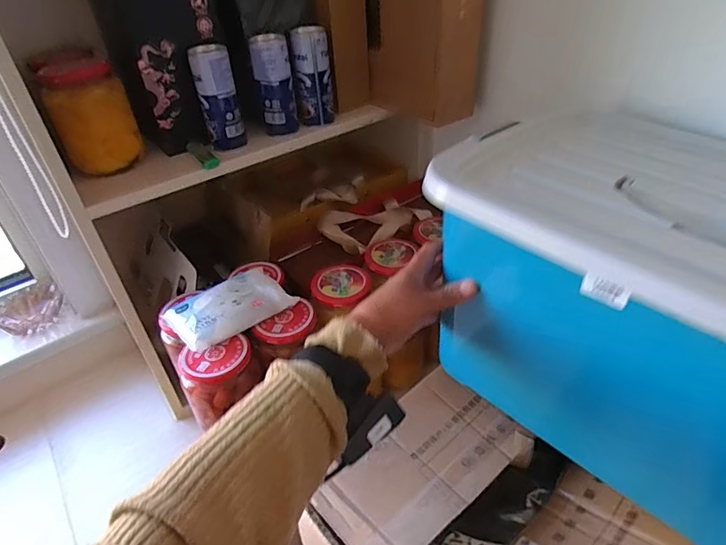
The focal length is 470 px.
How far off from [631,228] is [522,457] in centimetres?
27.7

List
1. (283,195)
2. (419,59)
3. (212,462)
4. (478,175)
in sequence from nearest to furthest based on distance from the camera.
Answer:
(212,462), (478,175), (419,59), (283,195)

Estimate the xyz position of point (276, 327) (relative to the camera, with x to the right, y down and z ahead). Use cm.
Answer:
(-10.9, 6.9, 58.4)

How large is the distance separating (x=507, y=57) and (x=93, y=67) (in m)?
0.56

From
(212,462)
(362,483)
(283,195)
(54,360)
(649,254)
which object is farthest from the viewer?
(283,195)

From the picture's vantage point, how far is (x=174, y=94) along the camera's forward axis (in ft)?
2.09

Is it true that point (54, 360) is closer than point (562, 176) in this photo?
No

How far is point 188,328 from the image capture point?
1.827 feet

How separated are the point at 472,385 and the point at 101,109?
57.4cm

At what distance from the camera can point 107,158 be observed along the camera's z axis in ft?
1.98

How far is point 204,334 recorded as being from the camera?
21.30 inches

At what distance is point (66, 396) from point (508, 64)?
961 mm

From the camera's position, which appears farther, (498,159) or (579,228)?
(498,159)

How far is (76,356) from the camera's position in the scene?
85.6 centimetres

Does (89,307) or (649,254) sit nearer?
(649,254)

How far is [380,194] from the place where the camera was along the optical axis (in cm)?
86.7

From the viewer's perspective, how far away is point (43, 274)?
0.87 metres

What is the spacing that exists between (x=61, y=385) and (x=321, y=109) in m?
0.69

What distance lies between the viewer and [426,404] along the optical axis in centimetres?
56.0

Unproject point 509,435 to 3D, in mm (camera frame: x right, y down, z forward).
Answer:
(165, 184, 529)

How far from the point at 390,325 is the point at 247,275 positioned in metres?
0.28

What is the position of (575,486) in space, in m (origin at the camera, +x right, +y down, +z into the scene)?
(0.233, 0.235, 0.515)

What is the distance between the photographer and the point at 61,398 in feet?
2.85
